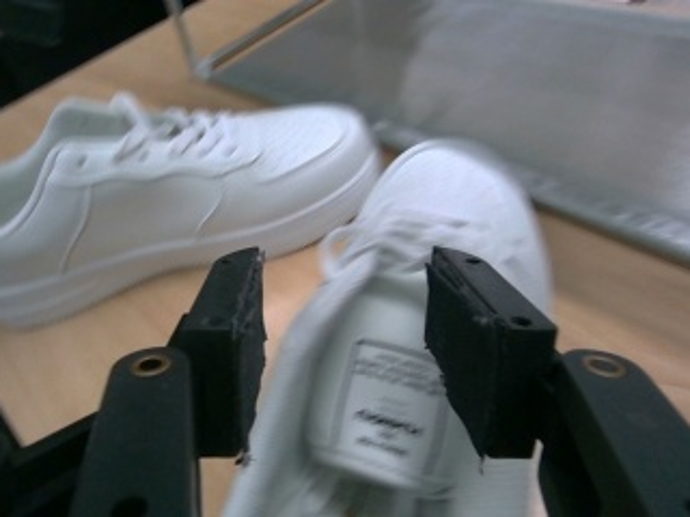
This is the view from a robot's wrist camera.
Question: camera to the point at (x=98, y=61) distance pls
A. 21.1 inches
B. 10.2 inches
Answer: A

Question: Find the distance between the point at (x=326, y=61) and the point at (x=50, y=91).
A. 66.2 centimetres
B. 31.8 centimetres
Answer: B

